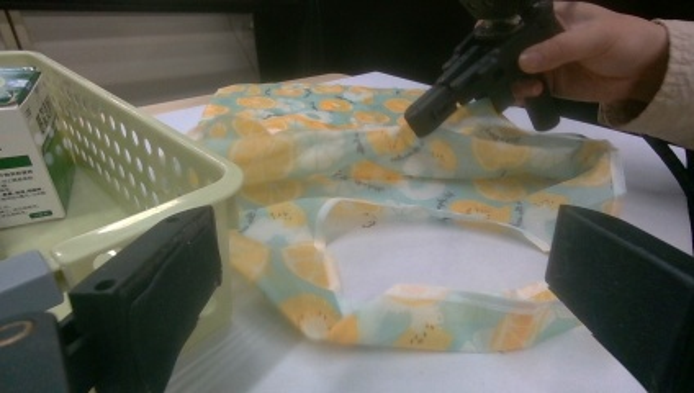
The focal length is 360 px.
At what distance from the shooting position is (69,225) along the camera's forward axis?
8.94 inches

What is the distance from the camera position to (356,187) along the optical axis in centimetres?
28.9

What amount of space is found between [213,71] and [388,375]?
5.832ft

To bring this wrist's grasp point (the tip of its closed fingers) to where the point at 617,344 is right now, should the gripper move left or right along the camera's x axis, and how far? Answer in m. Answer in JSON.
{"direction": "right", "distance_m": 0.045}

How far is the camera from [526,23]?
25.6 cm

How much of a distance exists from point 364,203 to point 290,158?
0.223 feet

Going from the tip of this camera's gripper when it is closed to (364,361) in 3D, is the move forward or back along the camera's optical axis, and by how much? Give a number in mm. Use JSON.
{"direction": "forward", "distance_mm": 53}

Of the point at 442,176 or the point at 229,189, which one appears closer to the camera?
the point at 229,189

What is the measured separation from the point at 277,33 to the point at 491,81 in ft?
4.608

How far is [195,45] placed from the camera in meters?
1.551

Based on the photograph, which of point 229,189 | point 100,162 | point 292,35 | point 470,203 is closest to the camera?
point 229,189

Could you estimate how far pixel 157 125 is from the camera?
6.88 inches

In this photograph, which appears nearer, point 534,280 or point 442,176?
point 534,280

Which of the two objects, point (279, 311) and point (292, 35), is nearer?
point (279, 311)

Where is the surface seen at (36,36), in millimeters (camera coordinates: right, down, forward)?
(-1012, -521, 1155)

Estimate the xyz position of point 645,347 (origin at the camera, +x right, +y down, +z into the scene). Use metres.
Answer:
(0.056, 0.029, 0.066)

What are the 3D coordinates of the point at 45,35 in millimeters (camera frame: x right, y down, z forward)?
(-998, -533, 1169)

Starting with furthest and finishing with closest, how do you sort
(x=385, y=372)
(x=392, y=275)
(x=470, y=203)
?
(x=470, y=203) → (x=392, y=275) → (x=385, y=372)

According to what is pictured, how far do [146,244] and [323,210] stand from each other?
17.6 centimetres

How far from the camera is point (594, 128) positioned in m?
0.507

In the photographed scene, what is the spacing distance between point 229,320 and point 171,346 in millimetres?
114

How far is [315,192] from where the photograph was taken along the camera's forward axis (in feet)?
0.921

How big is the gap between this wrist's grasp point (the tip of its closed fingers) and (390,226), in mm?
148

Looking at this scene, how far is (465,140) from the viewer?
0.302 m

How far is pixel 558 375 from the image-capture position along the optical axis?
166mm

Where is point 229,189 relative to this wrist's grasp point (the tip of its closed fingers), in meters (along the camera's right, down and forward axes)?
(-0.053, -0.009, 0.017)

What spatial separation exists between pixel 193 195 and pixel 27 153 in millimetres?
158
